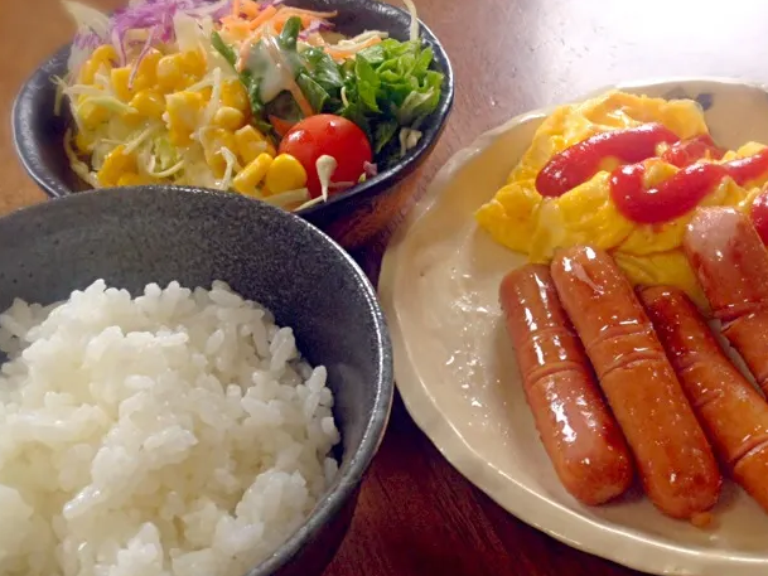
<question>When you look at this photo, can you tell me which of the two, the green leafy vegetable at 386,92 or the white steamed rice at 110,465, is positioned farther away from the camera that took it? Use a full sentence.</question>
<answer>Measured from the camera, the farther of the green leafy vegetable at 386,92 and the white steamed rice at 110,465 is the green leafy vegetable.</answer>
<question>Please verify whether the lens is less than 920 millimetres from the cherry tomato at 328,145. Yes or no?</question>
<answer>Yes</answer>
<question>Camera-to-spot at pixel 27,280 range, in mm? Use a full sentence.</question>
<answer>The spot at pixel 27,280 is at a depth of 327 millimetres.</answer>
